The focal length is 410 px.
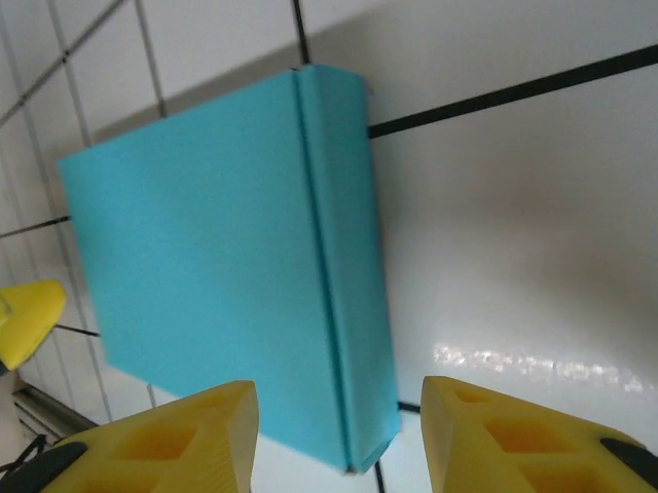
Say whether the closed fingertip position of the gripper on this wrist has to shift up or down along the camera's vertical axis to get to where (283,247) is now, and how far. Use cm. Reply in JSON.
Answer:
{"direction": "up", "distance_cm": 3.6}

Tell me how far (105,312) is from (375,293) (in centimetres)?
18.3

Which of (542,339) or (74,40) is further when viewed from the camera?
(74,40)

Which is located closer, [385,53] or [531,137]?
[531,137]

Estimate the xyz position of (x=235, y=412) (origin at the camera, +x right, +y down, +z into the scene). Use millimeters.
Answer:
(-18, 31, 76)

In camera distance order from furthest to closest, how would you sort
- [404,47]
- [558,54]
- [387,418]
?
[387,418], [404,47], [558,54]

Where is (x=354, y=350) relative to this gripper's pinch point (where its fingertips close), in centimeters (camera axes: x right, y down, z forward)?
(0.6, -0.2, 3.9)

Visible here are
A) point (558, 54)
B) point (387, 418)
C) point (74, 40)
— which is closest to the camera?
point (558, 54)

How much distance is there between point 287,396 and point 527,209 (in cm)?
10.2

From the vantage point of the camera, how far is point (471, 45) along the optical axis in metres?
0.11

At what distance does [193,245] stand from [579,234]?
5.29 inches

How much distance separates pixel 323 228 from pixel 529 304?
0.06m

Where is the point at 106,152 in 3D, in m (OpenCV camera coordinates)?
(-0.108, -0.048, 0.196)

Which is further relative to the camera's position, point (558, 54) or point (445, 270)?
point (445, 270)

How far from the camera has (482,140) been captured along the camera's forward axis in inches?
4.44

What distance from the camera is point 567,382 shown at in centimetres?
11.3

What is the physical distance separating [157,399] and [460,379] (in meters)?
0.24

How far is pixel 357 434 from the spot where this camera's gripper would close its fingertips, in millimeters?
50

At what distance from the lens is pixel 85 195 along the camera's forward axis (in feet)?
0.73

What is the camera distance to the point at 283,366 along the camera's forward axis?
14.6 centimetres

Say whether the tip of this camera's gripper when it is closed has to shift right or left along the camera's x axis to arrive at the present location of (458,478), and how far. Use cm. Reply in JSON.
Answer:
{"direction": "right", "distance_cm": 2.0}

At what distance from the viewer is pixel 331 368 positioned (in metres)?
0.13

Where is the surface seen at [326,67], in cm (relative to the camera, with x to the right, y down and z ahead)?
(-0.1, -5.3, 11.6)

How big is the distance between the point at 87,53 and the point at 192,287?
17.7 centimetres

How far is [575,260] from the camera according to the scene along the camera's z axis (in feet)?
0.34

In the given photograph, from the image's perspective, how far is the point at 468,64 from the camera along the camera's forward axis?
11.1 cm

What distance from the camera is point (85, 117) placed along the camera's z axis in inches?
10.39
